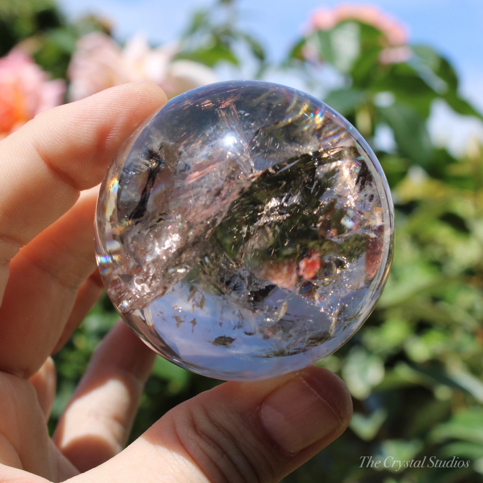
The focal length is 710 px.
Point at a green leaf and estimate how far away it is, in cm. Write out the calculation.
Position in the image: (408, 132)
Edges: (390, 106), (429, 162)
Size in pixels = √((429 - 390)² + (162 - 106)²) = 68 px
Physical size ≈ 4.4 cm
Depth = focal length · physical size / size in pixels = 710 · 4.4 / 68 = 45.9 cm
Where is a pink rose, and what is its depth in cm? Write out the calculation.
Position in the image: (131, 67)
Edges: (70, 62), (212, 72)
Size in pixels = √((212 - 70)² + (72 - 62)²) = 142 px
Physical size ≈ 8.6 cm
Depth = focal length · physical size / size in pixels = 710 · 8.6 / 142 = 43.0 cm
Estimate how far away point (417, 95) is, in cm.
47.5
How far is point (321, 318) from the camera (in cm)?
26.6
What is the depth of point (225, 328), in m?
0.260
